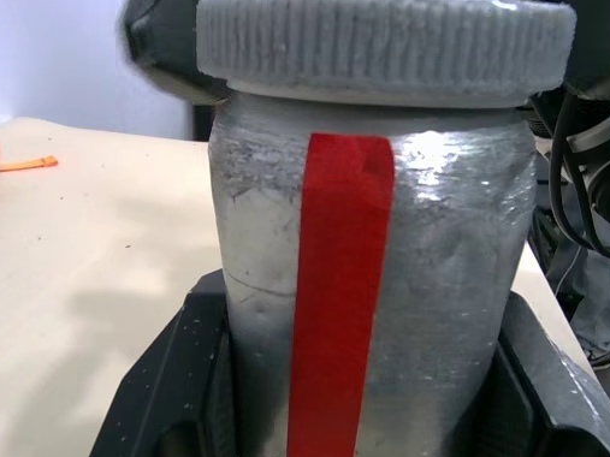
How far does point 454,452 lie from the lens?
2.75 inches

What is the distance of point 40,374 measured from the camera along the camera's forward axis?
302mm

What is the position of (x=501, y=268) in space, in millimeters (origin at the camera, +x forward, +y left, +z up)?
(62, -26, -5)

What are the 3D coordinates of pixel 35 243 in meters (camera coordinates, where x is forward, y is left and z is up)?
(0.457, 0.263, -0.015)

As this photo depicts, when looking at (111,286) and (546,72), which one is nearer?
(546,72)

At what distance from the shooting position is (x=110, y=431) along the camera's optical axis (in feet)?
0.187

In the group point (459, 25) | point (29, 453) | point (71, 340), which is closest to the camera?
point (459, 25)

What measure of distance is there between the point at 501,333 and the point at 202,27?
61 millimetres

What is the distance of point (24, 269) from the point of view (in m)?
0.413

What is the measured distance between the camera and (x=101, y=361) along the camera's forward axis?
317 millimetres

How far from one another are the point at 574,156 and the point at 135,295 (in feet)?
1.085

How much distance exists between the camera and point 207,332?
6.9cm

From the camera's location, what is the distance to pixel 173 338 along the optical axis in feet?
0.225

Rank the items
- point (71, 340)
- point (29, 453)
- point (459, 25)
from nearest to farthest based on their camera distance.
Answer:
1. point (459, 25)
2. point (29, 453)
3. point (71, 340)

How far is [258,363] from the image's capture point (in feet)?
0.216

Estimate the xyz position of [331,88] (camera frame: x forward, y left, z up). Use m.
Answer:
(0.056, -0.003, 0.016)

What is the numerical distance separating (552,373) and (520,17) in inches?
1.79

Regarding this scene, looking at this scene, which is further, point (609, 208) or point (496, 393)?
point (609, 208)

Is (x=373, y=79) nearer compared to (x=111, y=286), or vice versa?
(x=373, y=79)

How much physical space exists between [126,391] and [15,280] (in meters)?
0.405

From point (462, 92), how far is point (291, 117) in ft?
0.067

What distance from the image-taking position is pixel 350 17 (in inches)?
2.13
